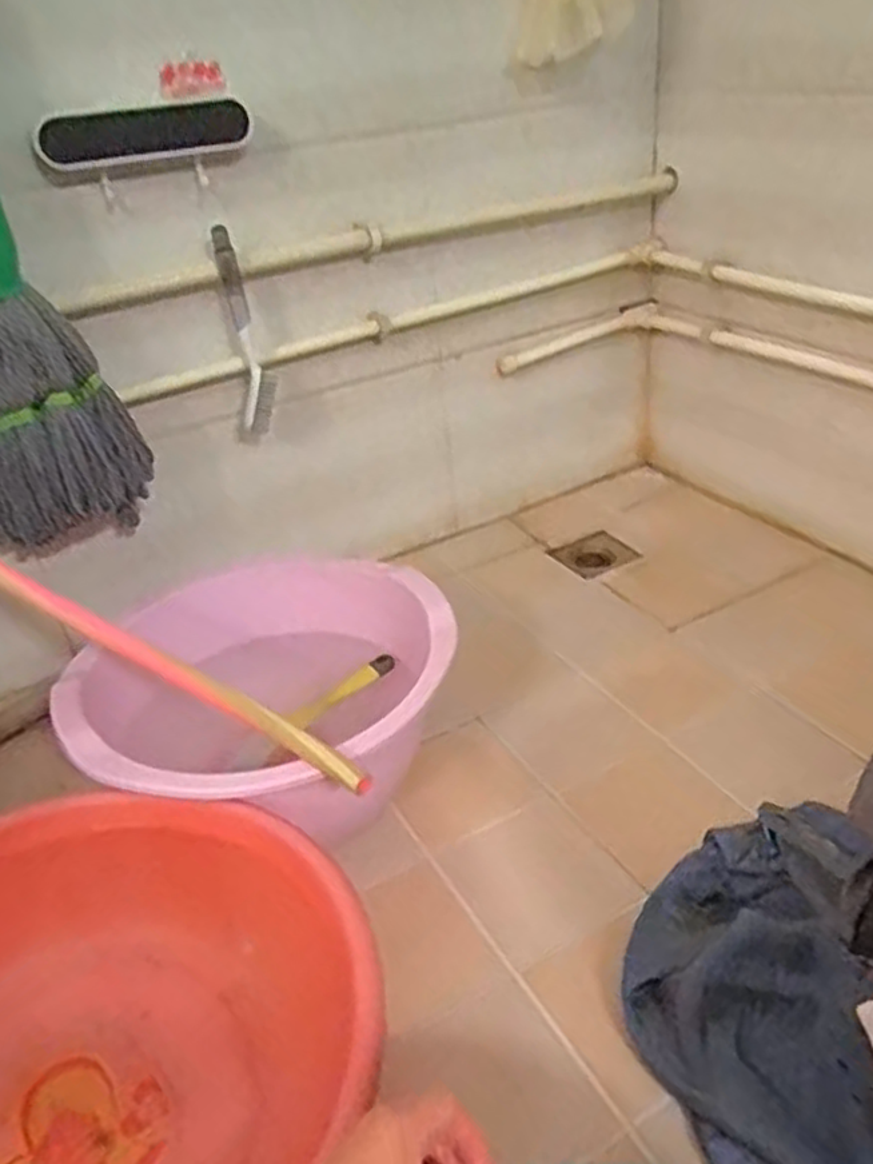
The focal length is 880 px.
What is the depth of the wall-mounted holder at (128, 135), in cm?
94.0
